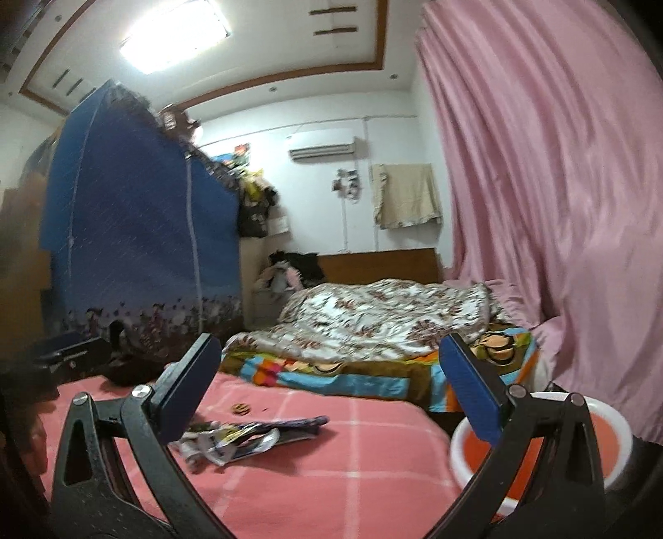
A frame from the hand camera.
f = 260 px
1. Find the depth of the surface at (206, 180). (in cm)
162.3 centimetres
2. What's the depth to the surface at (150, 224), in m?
1.023 metres
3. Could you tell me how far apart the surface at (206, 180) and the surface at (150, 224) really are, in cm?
72.6 centimetres
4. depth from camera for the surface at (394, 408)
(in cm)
34.3 centimetres
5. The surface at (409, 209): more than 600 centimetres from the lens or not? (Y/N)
N
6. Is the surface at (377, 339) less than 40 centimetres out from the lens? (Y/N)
N
